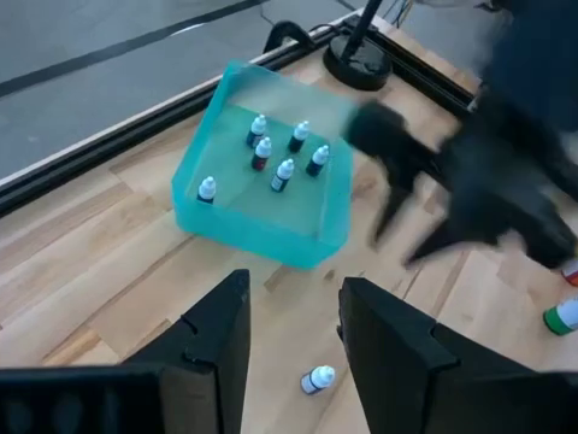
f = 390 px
Find the depth of the teal tray at (236,223).

371 millimeters

Could you estimate how far point (400,274) is from the camera?

442 millimeters

distance point (264,154) and the teal tray at (236,223)

115 millimeters

